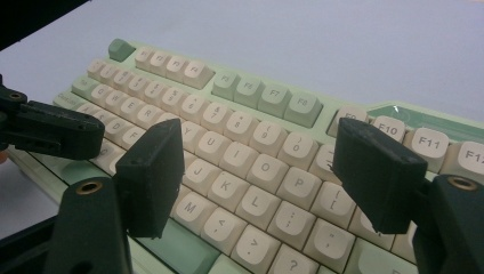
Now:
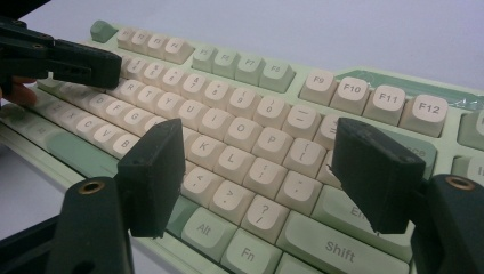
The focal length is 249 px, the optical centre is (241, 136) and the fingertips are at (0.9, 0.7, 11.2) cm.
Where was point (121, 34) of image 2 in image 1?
[139, 55]
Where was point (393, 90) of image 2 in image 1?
[435, 134]
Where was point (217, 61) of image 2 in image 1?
[239, 89]
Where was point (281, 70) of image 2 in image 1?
[308, 103]
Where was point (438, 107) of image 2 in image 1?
out of view
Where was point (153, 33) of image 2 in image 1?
[172, 55]
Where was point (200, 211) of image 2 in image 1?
[221, 262]
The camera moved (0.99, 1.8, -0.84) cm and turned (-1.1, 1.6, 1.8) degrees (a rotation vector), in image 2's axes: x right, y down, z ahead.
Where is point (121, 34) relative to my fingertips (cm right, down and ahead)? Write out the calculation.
Same point in image 1: (139, 55)
Lens distortion: small
With the camera's turn undone = (139, 55) rotated by (1.1, -1.6, -1.8) degrees = (127, 52)
Shift in y = 52 - 34 = 18 px
Pixels from centre = 52 - 136 = -84 px
Depth = (focal length × move down - pixels from centre × move ahead) / shift = (249 × 1.8 - (-84) × (-0.84)) / 18 = (448.2 - 70.56) / 18 = 377.64 / 18 = 21.0 cm
Right of the camera = (x - centre x) × depth / focal length = (121 - 241) × 21.0 / 249 = -10.1 cm
Down from the camera = (y - centre y) × depth / focal length = (34 - 136) × 21.0 / 249 = -8.6 cm
From the fingertips = (right, down, depth) - fingertips = (-10.1, -8.6, 21.0) - (0.9, 0.7, 11.2) = (-11.0, -9.3, 9.8) cm
If I closed now, would that point be between the fingertips? no
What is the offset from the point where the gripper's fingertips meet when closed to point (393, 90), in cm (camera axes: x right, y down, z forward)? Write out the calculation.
Same point in image 1: (435, 134)
Lens distortion: small
With the camera's turn undone = (435, 134) rotated by (1.1, -1.6, -1.8) degrees = (424, 123)
Shift in y = 123 - 90 = 33 px
Pixels from centre = 123 - 136 = -13 px
Depth = (focal length × move down - pixels from centre × move ahead) / shift = (249 × 1.8 - (-13) × (-0.84)) / 33 = (448.2 - 10.92) / 33 = 437.28 / 33 = 13.3 cm
Right of the camera = (x - centre x) × depth / focal length = (393 - 241) × 13.3 / 249 = 8.1 cm
Down from the camera = (y - centre y) × depth / focal length = (90 - 136) × 13.3 / 249 = -2.5 cm
From the fingertips = (right, down, depth) - fingertips = (8.1, -2.5, 13.3) - (0.9, 0.7, 11.2) = (7.2, -3.2, 2.1) cm
If I closed now, would that point be between the fingertips? no
